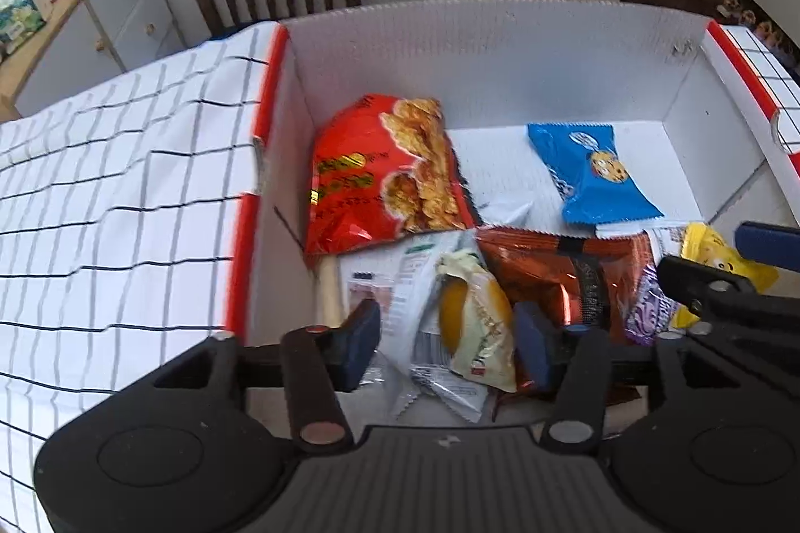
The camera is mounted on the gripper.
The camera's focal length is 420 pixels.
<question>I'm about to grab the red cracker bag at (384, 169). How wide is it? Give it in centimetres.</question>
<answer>8.4 centimeters.</answer>
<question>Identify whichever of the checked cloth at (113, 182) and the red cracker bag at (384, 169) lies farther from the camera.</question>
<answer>The checked cloth.</answer>
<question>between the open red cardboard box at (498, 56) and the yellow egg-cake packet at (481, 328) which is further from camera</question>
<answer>The open red cardboard box.</answer>
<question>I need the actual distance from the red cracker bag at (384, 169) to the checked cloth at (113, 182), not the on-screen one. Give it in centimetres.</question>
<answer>26.4 centimeters.</answer>
